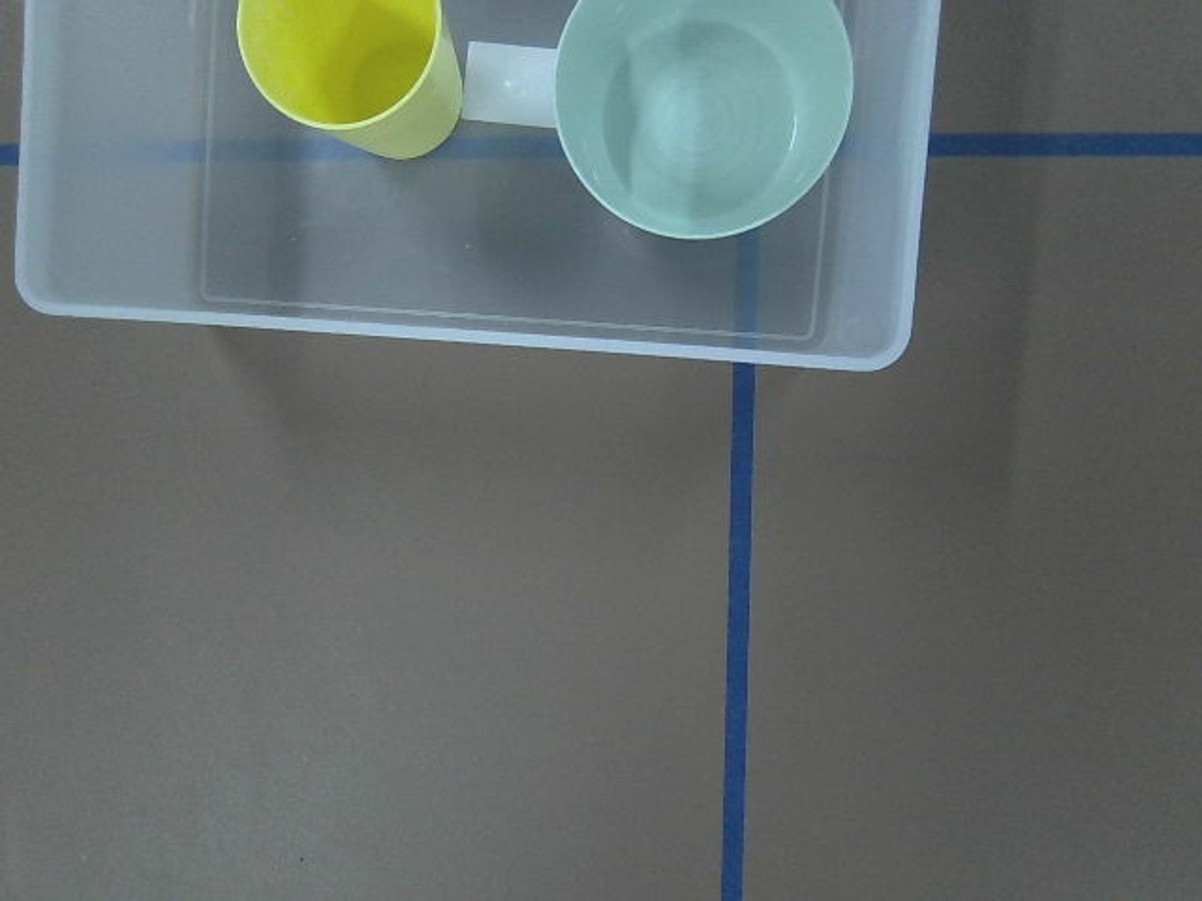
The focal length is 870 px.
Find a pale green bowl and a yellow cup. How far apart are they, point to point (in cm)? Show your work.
Pale green bowl: at (707, 107), depth ≈ 39.2 cm
Yellow cup: at (365, 70), depth ≈ 40.0 cm
Difference in the image plane ≈ 15.7 cm
Depth difference = 40.0 − 39.2 = 0.8 cm
Distance = √(difference in the image plane² + depth difference²) = √(15.7² + 0.8²) = 15.7 cm
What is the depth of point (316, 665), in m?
0.425
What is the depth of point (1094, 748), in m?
0.403
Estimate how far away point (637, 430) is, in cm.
40.7
